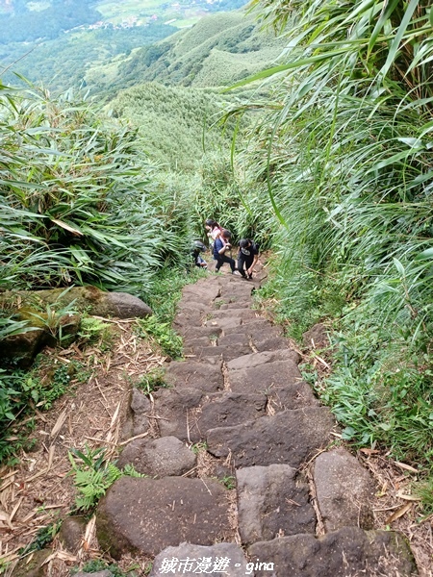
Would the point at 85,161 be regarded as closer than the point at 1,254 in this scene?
No

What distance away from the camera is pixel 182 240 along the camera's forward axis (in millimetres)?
6270

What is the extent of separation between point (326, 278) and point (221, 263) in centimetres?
457

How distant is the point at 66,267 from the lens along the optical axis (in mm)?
2404

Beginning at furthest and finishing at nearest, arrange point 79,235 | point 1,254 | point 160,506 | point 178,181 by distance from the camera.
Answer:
1. point 178,181
2. point 79,235
3. point 1,254
4. point 160,506

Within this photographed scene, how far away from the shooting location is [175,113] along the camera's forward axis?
83.1ft

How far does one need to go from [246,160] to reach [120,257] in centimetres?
329

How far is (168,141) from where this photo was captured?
2214 centimetres

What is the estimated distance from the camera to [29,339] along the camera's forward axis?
194 centimetres

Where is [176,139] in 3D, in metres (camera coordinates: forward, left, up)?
(23.11, 2.51, 9.35)

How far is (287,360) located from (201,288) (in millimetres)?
2959

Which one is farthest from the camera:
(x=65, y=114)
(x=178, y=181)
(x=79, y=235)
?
(x=178, y=181)

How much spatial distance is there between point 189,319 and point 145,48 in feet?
164

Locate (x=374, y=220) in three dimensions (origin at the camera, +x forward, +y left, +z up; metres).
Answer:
(2.03, -0.88, 0.38)

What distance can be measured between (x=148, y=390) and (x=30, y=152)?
183 centimetres

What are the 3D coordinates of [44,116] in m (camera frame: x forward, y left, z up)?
(3.29, 1.54, 1.54)

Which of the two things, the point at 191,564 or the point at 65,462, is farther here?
the point at 65,462

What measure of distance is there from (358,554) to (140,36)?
8415 cm

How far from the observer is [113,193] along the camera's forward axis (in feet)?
11.0

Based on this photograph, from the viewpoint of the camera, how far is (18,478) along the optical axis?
1.57 meters

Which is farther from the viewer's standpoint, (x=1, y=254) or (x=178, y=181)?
(x=178, y=181)

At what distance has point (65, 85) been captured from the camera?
488cm

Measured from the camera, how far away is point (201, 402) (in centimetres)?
201
